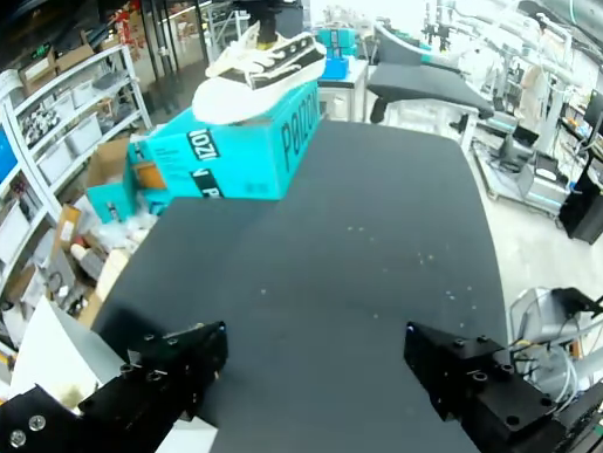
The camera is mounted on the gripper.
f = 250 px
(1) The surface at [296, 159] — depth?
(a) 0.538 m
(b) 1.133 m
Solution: a
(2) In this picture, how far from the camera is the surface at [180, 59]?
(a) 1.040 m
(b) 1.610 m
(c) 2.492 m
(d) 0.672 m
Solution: c
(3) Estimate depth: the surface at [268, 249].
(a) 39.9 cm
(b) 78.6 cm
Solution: a
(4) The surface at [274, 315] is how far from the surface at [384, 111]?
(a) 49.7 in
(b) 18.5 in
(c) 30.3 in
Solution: a
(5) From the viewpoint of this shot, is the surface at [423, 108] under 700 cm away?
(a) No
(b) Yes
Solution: b
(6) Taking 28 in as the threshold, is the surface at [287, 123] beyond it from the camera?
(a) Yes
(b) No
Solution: b
